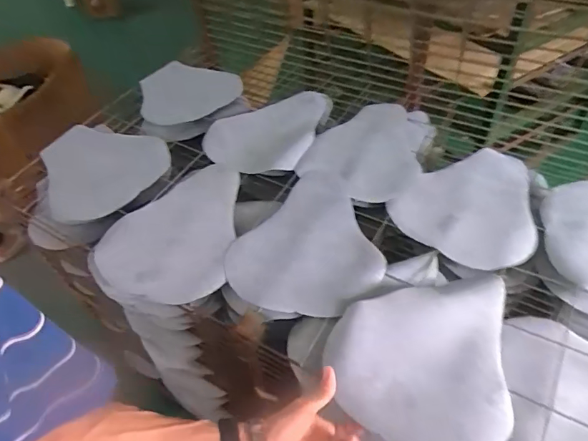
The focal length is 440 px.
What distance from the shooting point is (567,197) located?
0.785 metres

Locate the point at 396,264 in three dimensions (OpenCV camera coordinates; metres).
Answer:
(0.167, 0.072, 0.718)

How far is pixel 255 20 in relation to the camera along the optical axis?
1148 mm

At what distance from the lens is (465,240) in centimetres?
73.6

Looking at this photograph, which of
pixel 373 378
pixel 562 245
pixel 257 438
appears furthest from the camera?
pixel 562 245

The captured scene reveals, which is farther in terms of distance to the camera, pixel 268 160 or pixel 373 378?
pixel 268 160

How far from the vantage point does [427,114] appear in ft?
3.328

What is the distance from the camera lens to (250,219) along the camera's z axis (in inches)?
32.13

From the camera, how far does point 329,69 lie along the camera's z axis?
1.108m

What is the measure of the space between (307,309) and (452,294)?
21.6 cm

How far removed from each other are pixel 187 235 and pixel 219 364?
0.930 feet

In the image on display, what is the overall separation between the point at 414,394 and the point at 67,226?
689 mm

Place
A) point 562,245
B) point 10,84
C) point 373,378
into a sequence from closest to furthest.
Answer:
point 373,378
point 562,245
point 10,84

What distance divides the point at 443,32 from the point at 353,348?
67.4cm

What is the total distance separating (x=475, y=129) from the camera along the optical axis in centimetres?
101.3

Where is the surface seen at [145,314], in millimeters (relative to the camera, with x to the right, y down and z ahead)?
(-262, 166, 777)

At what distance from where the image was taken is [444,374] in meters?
0.589

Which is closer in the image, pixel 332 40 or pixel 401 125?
pixel 401 125

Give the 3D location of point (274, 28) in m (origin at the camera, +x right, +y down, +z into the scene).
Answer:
(-0.051, -0.498, 1.145)

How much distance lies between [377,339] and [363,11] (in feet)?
2.247

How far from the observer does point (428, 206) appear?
31.16 inches

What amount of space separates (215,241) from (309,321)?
0.228m

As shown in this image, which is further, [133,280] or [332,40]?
[332,40]
